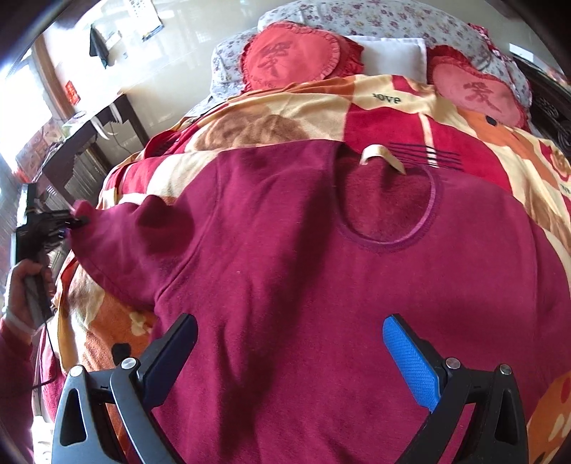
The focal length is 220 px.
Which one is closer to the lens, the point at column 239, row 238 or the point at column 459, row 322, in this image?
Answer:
Closer: the point at column 459, row 322
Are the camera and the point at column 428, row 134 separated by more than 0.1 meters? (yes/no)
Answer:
Yes.
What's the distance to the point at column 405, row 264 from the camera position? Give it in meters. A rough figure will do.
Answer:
0.14 meters or so.
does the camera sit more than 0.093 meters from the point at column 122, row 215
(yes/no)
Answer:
Yes.
